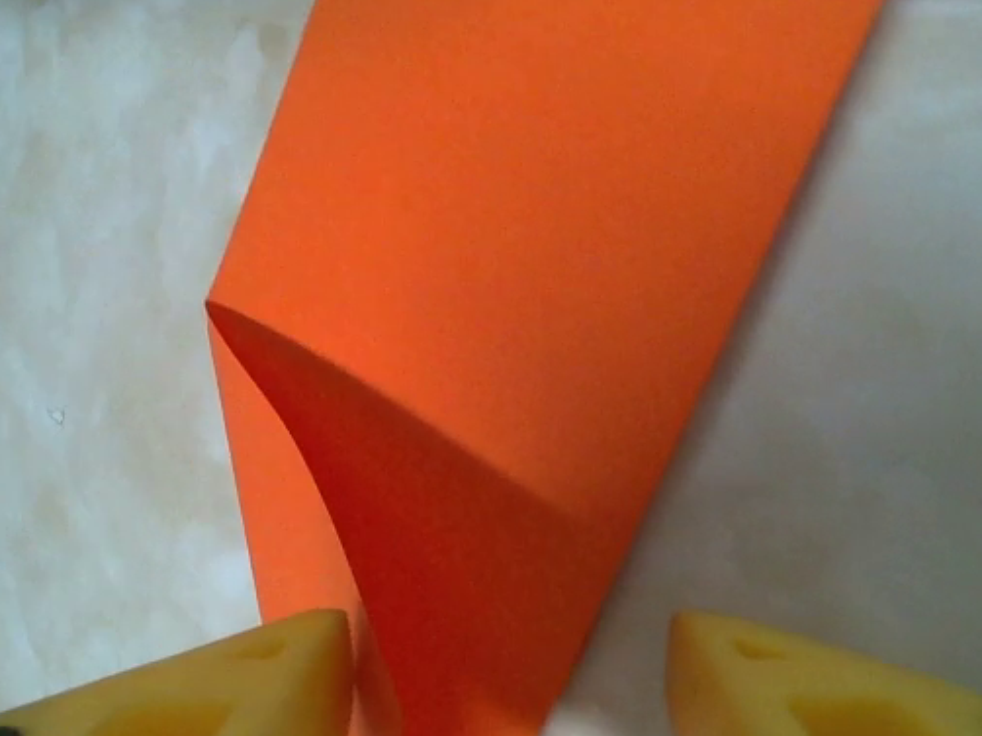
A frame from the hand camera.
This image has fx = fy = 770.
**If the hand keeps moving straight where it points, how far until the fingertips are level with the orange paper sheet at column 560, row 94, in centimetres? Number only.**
5.0

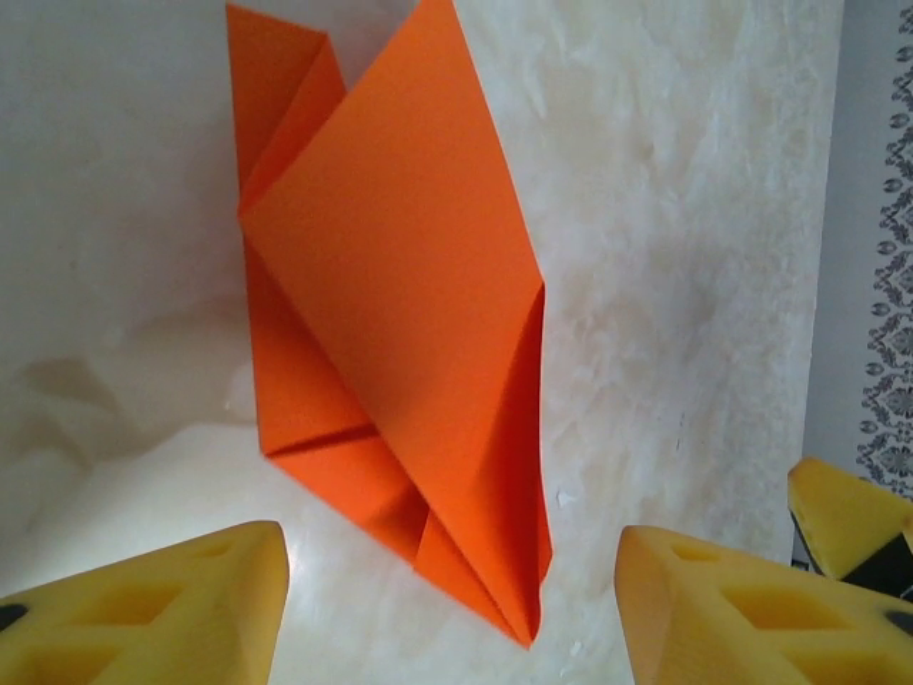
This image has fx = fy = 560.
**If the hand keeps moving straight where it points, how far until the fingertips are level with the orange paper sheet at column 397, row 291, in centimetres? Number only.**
5.6

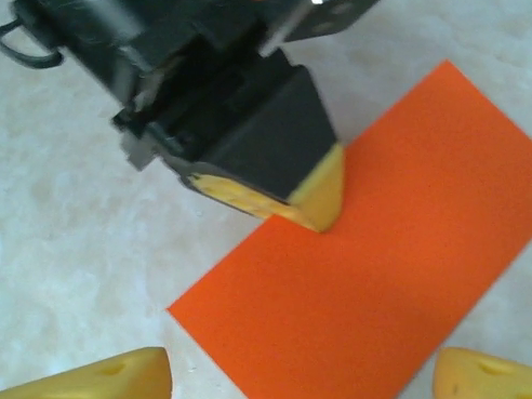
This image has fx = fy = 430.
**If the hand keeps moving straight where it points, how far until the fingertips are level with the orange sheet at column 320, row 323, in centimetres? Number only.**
7.6

